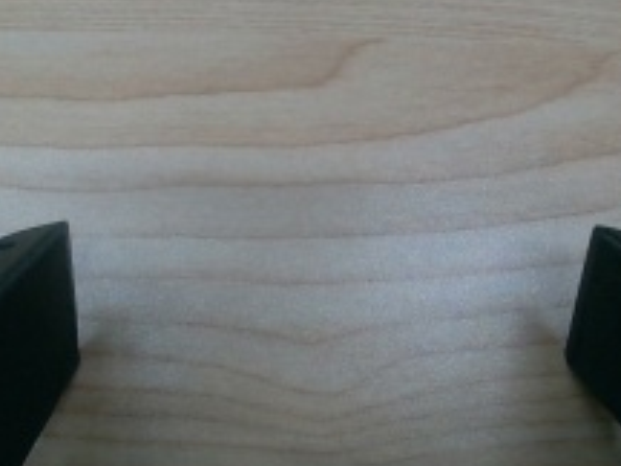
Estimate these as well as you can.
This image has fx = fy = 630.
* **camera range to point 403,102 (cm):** 12.3
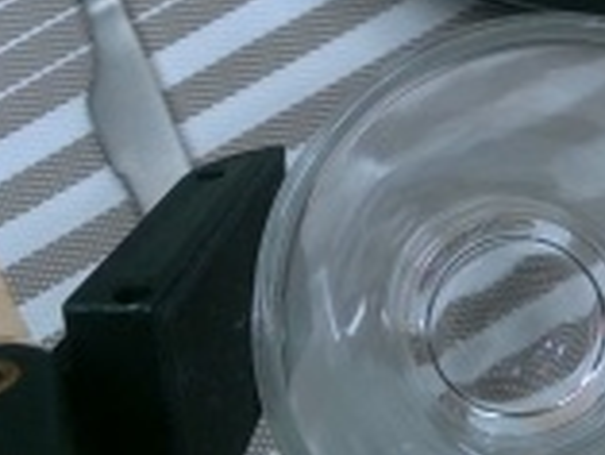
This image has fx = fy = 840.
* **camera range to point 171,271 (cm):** 8.0
